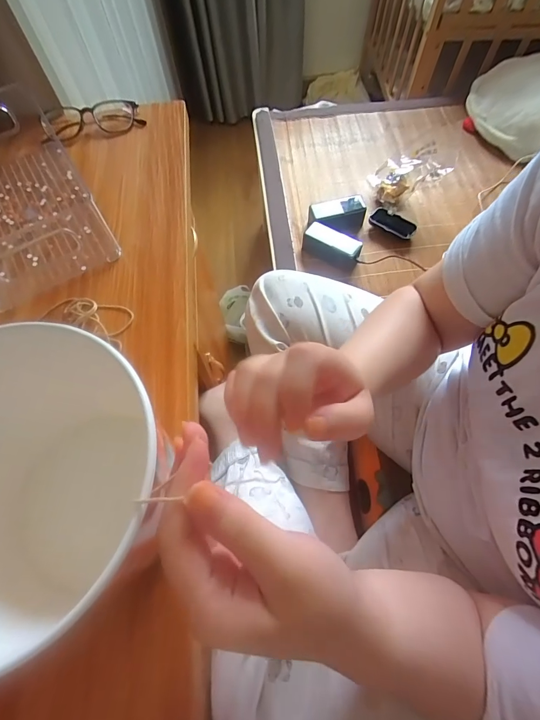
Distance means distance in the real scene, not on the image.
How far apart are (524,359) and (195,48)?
2446mm

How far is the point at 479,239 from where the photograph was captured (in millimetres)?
320

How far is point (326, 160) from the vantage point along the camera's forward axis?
0.928m

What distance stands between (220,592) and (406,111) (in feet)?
4.061

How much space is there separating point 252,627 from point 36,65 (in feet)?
2.280

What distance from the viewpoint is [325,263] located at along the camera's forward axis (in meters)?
0.811

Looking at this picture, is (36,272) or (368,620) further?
(36,272)

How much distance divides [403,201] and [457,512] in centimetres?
71.4

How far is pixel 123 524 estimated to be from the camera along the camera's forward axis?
0.979ft

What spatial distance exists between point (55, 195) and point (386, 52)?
4.888 feet

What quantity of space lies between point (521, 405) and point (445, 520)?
0.190 m

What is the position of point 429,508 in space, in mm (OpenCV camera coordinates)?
(192, 180, 429)

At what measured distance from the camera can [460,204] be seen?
843 mm

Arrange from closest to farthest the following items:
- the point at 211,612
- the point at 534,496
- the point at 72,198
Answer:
1. the point at 211,612
2. the point at 534,496
3. the point at 72,198

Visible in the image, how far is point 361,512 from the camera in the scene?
0.577 m

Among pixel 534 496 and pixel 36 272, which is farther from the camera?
pixel 36 272

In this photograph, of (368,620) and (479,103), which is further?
(479,103)

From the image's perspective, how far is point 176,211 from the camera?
442 millimetres

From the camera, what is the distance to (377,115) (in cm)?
100.7

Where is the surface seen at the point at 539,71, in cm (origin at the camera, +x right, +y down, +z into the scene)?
(67.3, -72.0, 88.5)

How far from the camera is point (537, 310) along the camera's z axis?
0.903ft

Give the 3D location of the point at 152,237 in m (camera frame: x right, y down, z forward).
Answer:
(-0.139, -0.144, 0.418)

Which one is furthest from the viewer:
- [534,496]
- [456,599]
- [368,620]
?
[456,599]
